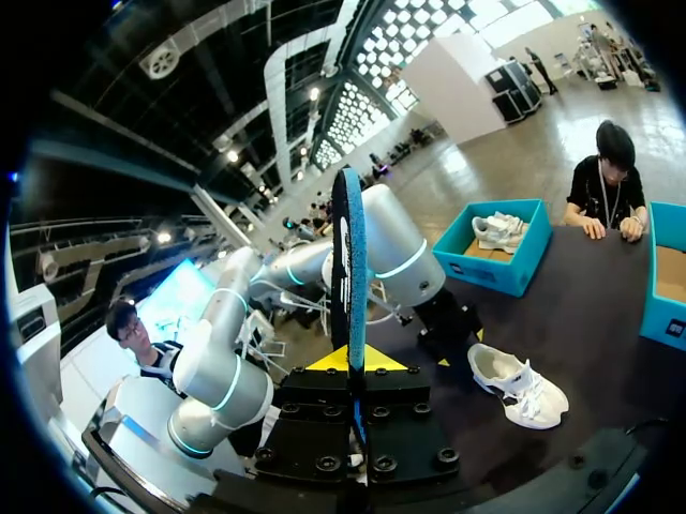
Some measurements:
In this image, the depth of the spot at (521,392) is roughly 29 cm.
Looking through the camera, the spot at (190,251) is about 573 cm away.
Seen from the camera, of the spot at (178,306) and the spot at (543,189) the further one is the spot at (543,189).
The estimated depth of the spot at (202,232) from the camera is 598 cm.
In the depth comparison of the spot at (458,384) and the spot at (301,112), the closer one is the spot at (458,384).
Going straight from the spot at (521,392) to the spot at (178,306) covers 210 cm.
